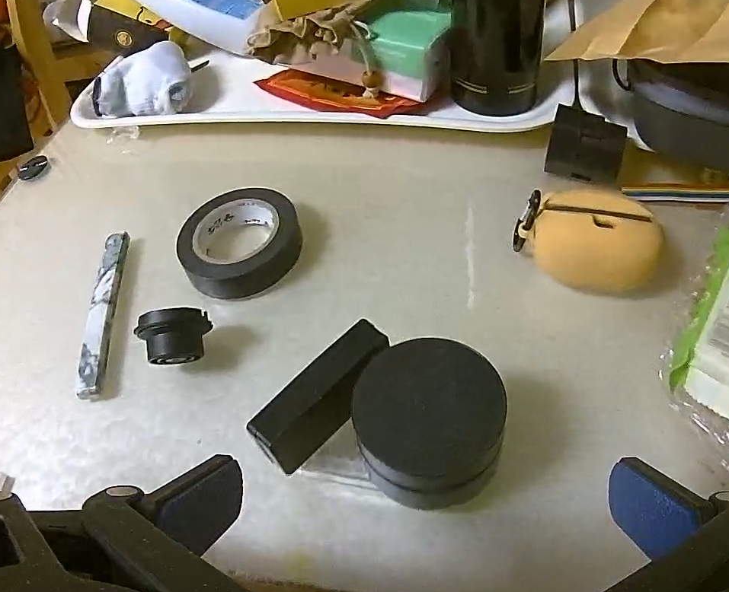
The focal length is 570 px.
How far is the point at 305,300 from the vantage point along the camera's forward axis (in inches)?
11.92

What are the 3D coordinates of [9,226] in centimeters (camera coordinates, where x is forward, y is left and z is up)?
(39.2, 28.6, 5.8)

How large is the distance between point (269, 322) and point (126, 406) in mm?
89

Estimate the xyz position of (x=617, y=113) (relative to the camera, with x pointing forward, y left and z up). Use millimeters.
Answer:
(363, -176, 132)

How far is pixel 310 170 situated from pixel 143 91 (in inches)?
6.65

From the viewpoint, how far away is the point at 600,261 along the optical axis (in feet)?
0.848

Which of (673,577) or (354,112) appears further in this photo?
(354,112)

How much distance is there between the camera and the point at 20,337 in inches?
12.48

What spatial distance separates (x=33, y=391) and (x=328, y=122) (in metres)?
0.268

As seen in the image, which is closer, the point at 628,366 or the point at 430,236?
the point at 628,366

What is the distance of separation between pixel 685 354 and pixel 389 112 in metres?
0.242

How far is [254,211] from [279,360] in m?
0.102

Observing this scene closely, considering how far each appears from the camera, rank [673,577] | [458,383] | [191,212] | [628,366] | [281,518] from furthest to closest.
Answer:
[191,212] → [628,366] → [281,518] → [458,383] → [673,577]

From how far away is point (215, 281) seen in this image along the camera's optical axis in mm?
301

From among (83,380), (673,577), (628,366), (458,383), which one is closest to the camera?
(673,577)

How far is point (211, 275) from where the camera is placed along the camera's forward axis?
0.301 m

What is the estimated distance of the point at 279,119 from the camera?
384 mm

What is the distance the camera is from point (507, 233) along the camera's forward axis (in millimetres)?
315

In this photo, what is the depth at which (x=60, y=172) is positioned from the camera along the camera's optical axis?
424 millimetres

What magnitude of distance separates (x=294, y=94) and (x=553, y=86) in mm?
193

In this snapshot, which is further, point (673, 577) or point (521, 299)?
point (521, 299)

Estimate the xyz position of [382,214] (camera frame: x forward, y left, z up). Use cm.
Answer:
(33.5, -1.0, 4.8)

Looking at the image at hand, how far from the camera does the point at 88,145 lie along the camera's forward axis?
1.441ft
